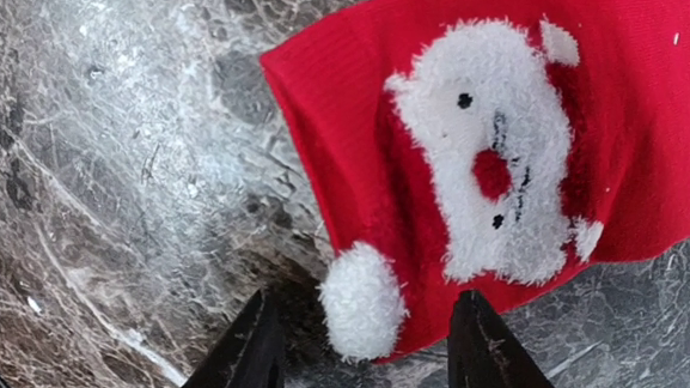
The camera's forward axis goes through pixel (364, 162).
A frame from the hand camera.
Prompt: Express the red sock's location in a fingertip-centered frame whose axes match the camera (x forward, y right, z up). Units: inches.
Response: (0.0, 1.1, 1.5)

Prompt: In inches, what are the coordinates of the face motif in a camera-aligned frame (x forward, y right, z up) whose origin is the gripper's fingertip point?
Response: (-0.1, 0.9, 1.6)

Prompt: In the camera frame (x forward, y right, z up), what are the coordinates of the small white tuft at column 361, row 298 if the origin is placed at the point where the gripper's fingertips meet? Use inches.
Response: (-0.3, -0.1, 0.2)

